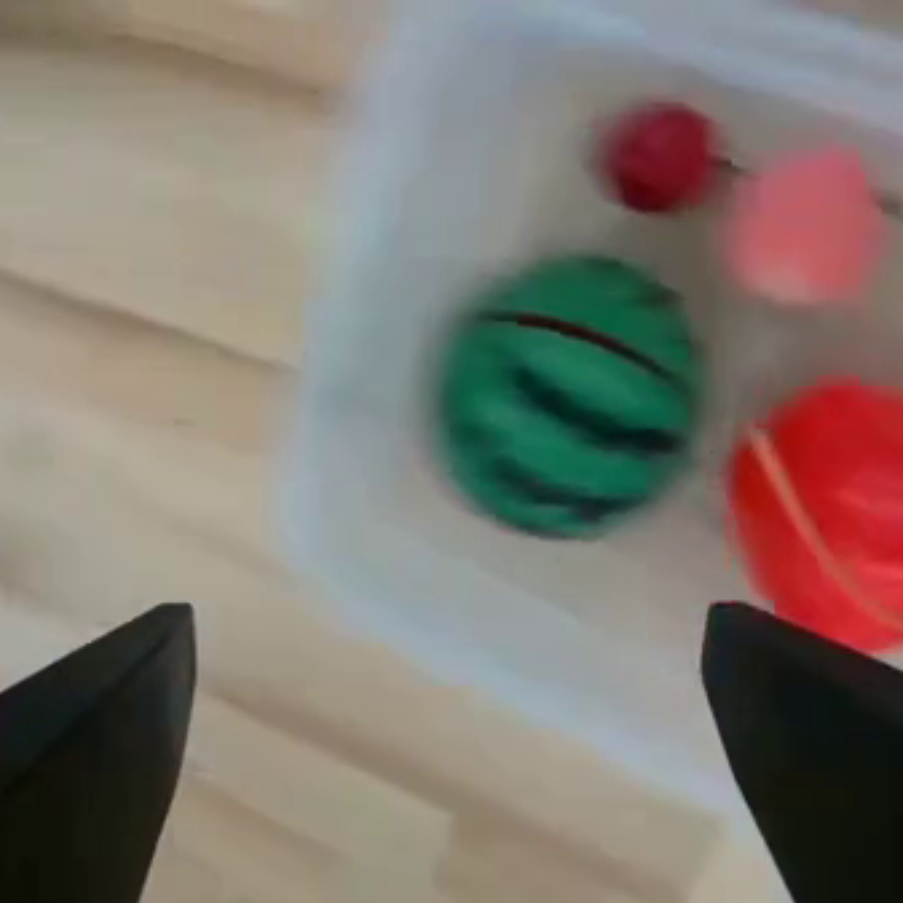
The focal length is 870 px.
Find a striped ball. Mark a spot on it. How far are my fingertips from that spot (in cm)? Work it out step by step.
Where the fingertips would meet: pixel (468, 639), depth ≈ 10.9 cm
Striped ball: pixel (566, 395), depth ≈ 16.6 cm
Forward = object depth − fingertip depth = 16.6 − 10.9 = 5.7 cm
Right of the fingertips ≈ 2.4 cm
Down from the fingertips ≈ -3.7 cm
Total distance = √(forward² + right² + down²) = √(5.7² + 2.4² + (-3.7)²) = 7.2 cm
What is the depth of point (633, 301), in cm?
17.3
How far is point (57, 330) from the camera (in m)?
0.29
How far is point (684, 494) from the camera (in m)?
0.23
